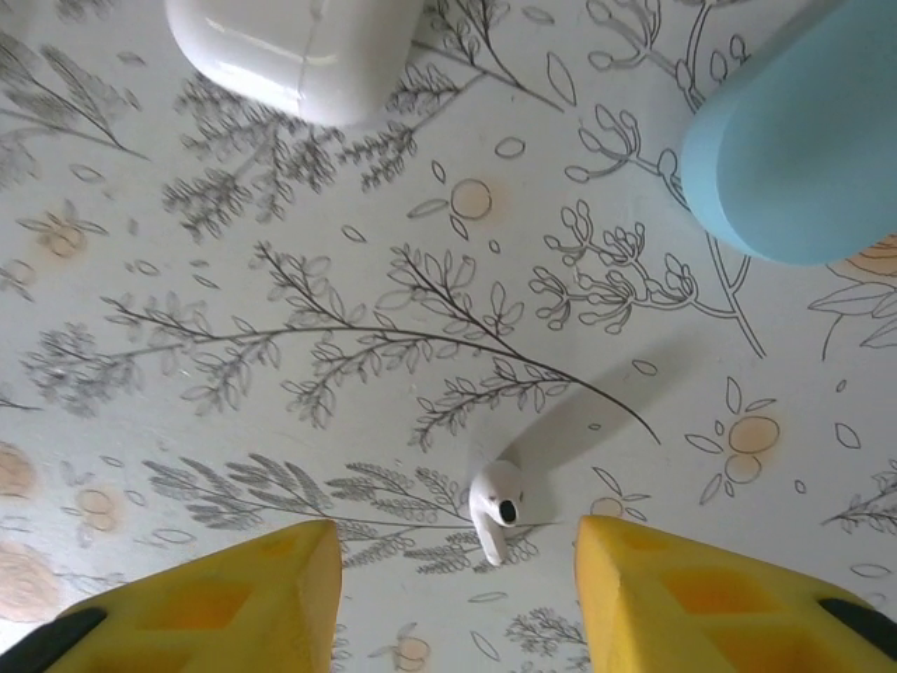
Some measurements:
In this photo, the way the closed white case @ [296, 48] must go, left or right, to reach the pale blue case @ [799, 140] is right.
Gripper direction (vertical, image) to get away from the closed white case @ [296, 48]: down.
